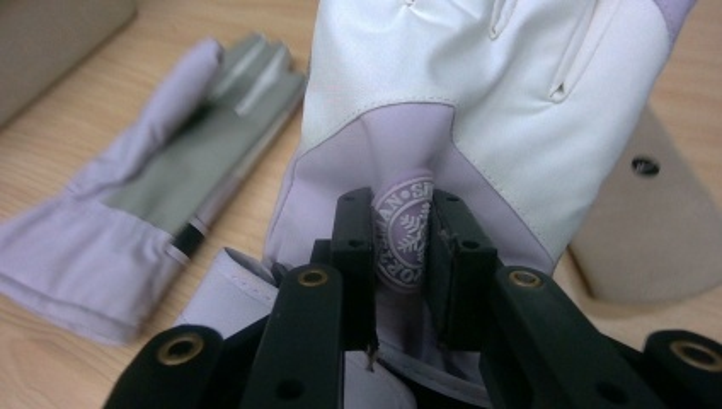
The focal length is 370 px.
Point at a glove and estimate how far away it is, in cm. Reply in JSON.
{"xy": [477, 97], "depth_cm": 10.0}
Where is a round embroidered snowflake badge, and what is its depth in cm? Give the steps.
Location: (402, 208)
Opposite edges: (403, 183), (403, 290)
Size in pixels = 290 - 183 = 107 px
Real size ≈ 2.8 cm
Distance from the camera = focal length · real size / size in pixels = 370 · 2.8 / 107 = 9.7 cm
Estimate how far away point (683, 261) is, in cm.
18.5
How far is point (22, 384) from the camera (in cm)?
20.2
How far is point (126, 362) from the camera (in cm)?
20.3
